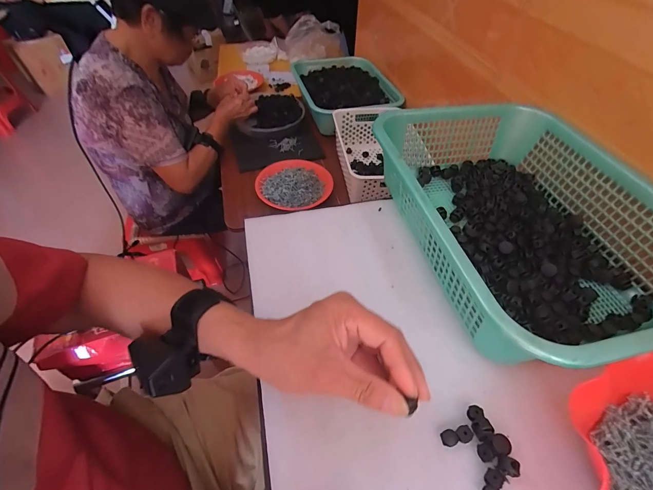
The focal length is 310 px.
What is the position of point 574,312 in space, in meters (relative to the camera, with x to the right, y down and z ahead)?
(0.278, 0.075, 0.352)

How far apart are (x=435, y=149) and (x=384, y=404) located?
16.84 inches

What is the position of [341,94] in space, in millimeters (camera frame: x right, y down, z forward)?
(49, -490, 1021)

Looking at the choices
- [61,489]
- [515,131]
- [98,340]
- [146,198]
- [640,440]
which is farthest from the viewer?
[146,198]

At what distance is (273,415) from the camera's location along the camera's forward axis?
0.942 ft

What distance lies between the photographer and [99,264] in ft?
1.06

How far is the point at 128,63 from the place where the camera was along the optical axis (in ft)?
2.33

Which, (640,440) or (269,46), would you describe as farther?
(269,46)

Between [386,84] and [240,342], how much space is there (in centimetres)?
112.6

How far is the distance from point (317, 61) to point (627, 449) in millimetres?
1272

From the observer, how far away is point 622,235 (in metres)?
0.40

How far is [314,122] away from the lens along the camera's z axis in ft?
3.24

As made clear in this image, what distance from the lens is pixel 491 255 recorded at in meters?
0.39

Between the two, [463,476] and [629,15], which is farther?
[629,15]

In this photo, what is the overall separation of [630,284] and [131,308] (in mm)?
564

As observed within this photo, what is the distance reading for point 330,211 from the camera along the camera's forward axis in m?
0.48

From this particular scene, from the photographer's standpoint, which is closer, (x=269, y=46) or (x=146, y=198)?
(x=146, y=198)

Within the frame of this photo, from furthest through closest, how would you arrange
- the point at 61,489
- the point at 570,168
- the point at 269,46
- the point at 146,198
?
the point at 269,46
the point at 146,198
the point at 570,168
the point at 61,489

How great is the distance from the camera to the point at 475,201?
46.2cm

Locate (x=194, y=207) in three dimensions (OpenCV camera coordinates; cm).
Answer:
(-41.7, -12.0, 99.2)

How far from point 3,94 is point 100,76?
6.384ft

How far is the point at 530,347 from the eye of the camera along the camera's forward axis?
236 millimetres

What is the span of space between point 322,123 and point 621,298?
31.12 inches
